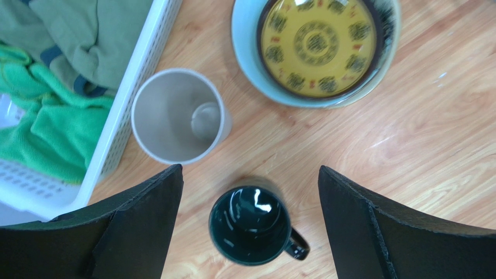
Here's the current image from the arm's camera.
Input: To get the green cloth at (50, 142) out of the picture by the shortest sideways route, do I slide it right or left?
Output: Left.
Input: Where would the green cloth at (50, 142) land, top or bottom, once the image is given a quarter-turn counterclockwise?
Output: Bottom.
